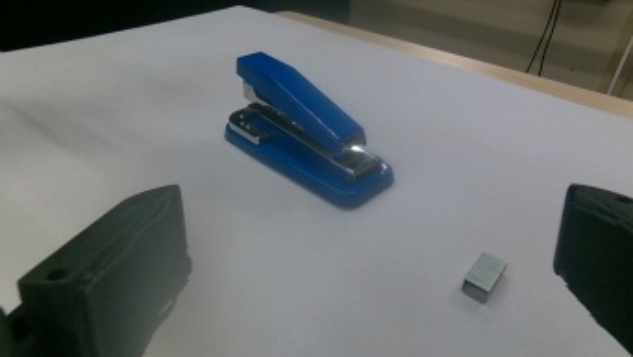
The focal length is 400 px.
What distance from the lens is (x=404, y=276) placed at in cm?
20.1

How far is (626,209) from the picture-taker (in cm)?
6.7

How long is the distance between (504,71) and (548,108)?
152 mm

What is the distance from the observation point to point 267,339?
6.87 inches

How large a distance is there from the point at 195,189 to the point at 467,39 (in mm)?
1467

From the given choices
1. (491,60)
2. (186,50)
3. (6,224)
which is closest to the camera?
(6,224)

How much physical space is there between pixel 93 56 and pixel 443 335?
0.47 meters

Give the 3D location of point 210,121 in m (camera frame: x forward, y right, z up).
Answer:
(0.337, -0.088, 0.048)

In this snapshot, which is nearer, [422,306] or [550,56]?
[422,306]

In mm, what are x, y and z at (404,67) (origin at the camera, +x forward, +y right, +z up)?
(439, 98, 123)

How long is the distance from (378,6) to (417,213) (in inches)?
62.01

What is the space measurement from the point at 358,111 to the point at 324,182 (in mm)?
123

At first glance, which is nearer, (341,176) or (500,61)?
(341,176)

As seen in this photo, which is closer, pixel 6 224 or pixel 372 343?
pixel 372 343

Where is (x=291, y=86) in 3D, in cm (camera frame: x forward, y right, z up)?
(26.6, -1.6, 6.1)

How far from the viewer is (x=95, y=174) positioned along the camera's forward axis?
27.4 centimetres

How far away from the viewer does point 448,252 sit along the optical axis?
0.702 feet

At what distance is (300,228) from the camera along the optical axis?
0.755 ft

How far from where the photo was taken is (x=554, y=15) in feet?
4.17

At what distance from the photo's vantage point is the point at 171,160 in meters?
0.29

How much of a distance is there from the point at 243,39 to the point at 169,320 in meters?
0.41

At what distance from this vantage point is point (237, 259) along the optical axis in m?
0.21

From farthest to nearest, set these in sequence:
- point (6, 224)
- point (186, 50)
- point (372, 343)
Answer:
point (186, 50)
point (6, 224)
point (372, 343)
